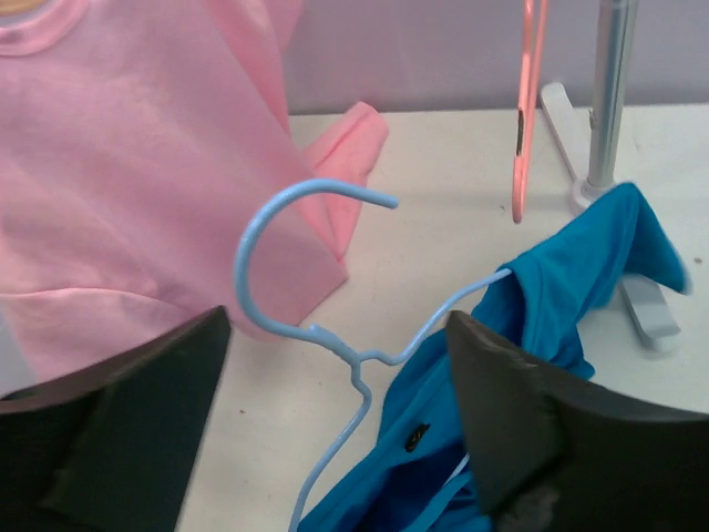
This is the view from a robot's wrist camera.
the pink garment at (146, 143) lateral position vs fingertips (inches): 6 left
